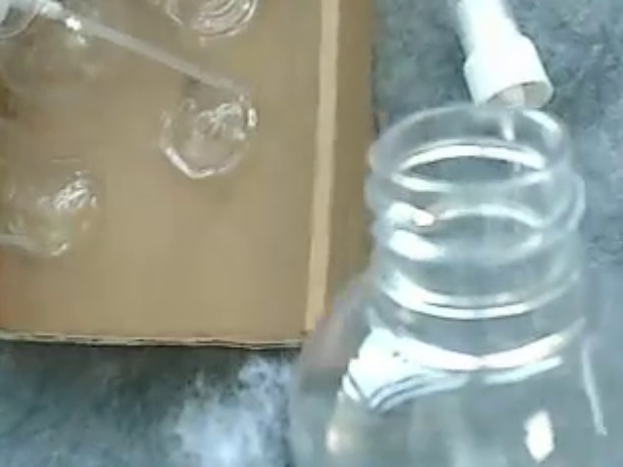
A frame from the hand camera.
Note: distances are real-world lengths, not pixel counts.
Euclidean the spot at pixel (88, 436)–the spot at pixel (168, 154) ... 0.100m
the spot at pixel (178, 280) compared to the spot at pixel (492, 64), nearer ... The spot at pixel (492, 64)
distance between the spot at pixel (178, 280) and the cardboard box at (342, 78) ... 0.092m
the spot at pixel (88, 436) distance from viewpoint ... 0.309m
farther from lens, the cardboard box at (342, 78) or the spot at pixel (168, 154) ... The spot at pixel (168, 154)
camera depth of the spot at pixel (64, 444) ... 0.312m
